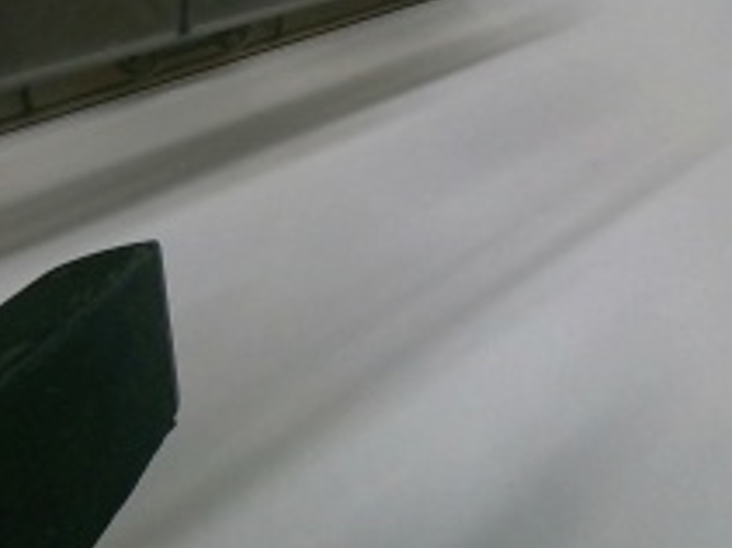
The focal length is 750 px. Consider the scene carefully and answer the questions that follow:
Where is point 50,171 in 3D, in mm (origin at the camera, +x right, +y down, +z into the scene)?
(-72, -24, 183)

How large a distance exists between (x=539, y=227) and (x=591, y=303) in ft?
0.086

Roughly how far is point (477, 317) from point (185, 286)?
66 millimetres

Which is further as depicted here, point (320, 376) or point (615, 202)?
point (615, 202)

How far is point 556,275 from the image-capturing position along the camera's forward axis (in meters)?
0.190

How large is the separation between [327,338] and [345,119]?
72mm

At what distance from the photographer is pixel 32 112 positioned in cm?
19.2

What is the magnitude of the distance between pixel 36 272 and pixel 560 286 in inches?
4.70

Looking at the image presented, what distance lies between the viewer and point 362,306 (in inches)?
6.89

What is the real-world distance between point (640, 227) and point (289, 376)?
0.361 feet

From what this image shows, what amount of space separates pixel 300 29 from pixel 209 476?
0.446 feet

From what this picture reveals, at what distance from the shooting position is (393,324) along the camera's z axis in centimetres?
17.3

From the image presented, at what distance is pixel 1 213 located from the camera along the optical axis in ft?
0.571

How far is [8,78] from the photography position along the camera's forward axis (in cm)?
10.1

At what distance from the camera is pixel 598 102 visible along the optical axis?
24.0 centimetres

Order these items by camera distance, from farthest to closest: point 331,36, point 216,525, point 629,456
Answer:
point 331,36
point 629,456
point 216,525

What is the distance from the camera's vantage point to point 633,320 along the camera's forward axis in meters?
0.185

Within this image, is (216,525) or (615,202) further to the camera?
(615,202)

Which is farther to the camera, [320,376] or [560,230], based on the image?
[560,230]

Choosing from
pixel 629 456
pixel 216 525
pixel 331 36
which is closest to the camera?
pixel 216 525

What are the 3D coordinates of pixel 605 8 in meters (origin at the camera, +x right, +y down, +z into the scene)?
(0.094, -0.104, 0.278)

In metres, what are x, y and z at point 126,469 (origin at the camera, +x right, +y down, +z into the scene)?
(-0.024, 0.020, 0.084)

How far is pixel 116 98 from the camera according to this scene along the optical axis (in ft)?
0.659
